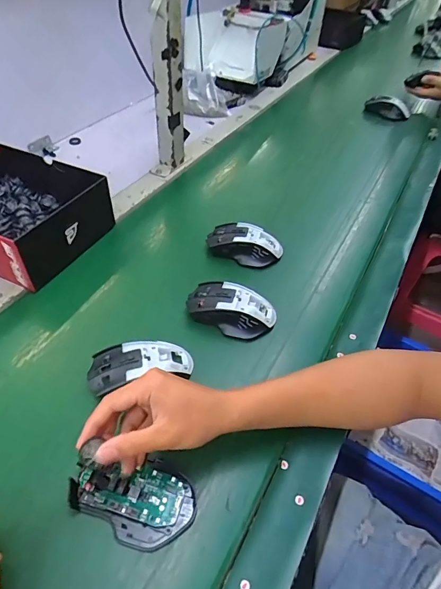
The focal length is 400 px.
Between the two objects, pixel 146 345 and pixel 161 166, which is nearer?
pixel 146 345

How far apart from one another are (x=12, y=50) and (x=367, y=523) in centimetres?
119.0

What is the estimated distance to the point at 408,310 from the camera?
1.327m

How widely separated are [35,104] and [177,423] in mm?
1029

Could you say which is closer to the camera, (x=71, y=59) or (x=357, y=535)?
(x=357, y=535)

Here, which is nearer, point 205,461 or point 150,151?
point 205,461

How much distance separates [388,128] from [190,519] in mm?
1038

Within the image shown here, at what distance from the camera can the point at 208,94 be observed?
1008 mm

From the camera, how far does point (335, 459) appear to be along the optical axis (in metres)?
0.419

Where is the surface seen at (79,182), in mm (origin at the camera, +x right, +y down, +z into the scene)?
(-225, -180, 638)

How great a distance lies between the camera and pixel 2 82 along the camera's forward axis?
1004mm

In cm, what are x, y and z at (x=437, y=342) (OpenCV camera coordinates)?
(73.9, 16.4, 136.0)

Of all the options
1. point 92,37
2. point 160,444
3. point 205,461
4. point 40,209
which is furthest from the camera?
point 92,37

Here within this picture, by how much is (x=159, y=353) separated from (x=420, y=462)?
81.1 centimetres

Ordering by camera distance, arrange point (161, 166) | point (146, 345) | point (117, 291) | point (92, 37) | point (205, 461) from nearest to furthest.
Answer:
point (205, 461)
point (146, 345)
point (117, 291)
point (161, 166)
point (92, 37)

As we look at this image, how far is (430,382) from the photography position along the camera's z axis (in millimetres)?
395

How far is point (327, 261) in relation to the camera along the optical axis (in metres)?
0.625

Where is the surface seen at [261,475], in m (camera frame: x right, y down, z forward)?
(0.041, 0.184, 0.406)

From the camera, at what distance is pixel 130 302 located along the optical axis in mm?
593

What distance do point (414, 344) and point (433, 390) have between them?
77.9 centimetres

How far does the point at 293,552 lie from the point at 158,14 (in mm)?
725

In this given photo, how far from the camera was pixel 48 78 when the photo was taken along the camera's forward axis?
98.8 cm

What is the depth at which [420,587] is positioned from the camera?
0.450 meters
